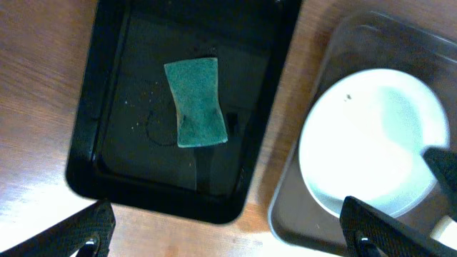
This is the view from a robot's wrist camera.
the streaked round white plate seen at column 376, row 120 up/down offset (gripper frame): down by 46 mm
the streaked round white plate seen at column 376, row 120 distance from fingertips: 275 mm
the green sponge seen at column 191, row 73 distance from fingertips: 172 mm
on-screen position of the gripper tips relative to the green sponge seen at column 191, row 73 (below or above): below
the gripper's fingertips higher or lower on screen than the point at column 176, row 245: higher
